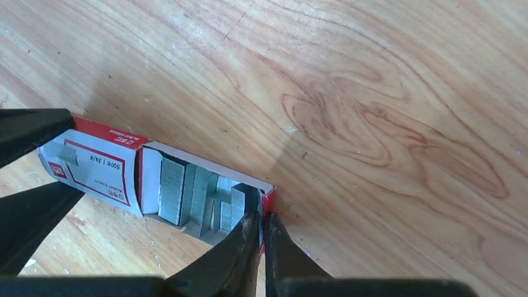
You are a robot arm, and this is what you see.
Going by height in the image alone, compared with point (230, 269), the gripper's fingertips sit higher.
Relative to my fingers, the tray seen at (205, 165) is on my left.
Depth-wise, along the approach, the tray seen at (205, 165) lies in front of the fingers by 2 centimetres.
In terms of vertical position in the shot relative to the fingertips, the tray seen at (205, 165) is further up.
